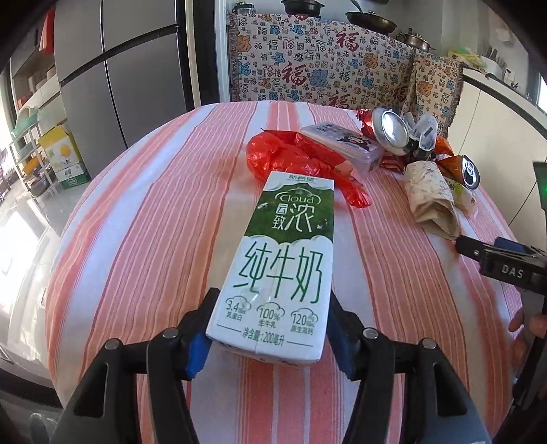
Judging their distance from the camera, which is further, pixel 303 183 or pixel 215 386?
pixel 303 183

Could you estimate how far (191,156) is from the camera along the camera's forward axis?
23.2cm

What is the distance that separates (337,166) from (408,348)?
167 mm

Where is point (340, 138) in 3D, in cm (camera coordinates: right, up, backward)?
(7.6, 10.7, -20.3)

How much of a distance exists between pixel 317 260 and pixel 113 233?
17.5cm

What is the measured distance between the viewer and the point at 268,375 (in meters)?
0.101

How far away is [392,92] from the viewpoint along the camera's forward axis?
792 mm

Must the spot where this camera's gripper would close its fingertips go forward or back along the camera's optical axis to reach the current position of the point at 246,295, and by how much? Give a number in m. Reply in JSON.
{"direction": "back", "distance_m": 0.045}

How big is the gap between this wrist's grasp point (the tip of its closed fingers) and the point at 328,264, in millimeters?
50

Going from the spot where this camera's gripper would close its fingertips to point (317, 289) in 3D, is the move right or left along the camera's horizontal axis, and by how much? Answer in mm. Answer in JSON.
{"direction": "right", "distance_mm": 20}

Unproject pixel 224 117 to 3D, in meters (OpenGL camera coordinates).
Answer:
(-0.082, 0.210, -0.323)

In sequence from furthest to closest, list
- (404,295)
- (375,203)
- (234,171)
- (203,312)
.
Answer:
(234,171), (375,203), (404,295), (203,312)

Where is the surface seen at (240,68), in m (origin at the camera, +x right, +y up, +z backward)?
(-0.138, 0.771, -0.734)

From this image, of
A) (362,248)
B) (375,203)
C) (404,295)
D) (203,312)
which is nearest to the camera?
(203,312)

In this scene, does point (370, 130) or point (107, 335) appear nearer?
point (107, 335)

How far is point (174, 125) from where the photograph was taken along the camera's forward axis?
0.311 metres

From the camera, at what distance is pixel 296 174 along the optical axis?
14.1 cm

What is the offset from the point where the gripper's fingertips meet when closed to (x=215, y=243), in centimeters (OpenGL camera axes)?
(-3.9, 3.0, -1.9)

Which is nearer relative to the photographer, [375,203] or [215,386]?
[215,386]

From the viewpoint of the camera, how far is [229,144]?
9.83 inches

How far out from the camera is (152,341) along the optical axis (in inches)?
2.56

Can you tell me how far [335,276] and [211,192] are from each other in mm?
129

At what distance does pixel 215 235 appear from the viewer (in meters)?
0.154

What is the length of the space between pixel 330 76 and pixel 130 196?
1.025m

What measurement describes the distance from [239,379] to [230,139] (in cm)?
27.1

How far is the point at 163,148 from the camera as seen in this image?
0.827 ft

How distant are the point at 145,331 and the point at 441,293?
0.703 ft
